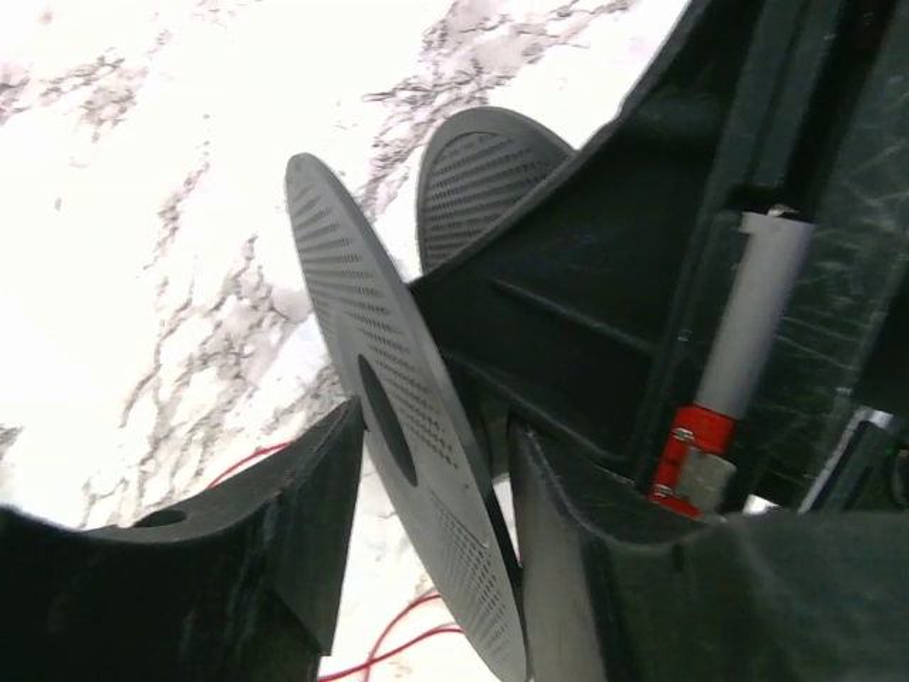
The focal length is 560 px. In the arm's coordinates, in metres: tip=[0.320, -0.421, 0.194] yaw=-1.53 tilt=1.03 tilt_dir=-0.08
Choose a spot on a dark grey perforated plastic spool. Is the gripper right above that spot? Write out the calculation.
Dark grey perforated plastic spool: pixel (465, 510)
Spot straight below the gripper: (434, 417)
Error right in the picture ≈ 0.005 m
Error up in the picture ≈ -0.022 m
Picture right, in the arm's axes = (cos(yaw), sin(yaw)) = (cos(-1.53), sin(-1.53)) = (0.041, -0.999)
Picture up, in the arm's axes = (-sin(yaw), cos(yaw)) = (0.999, 0.041)
Move = error right × picture right + error up × picture up = 0.005 × (0.041, -0.999) + (-0.022) × (0.999, 0.041) = (-0.022, -0.006) m
New position = tip + move = (0.320, -0.421) + (-0.022, -0.006) = (0.298, -0.427) m
Distance to move = √((-0.022)² + (-0.006)²) = 0.023 m
Lined up (within 0.02 m)? 0.023 ≥ 0.02, so no
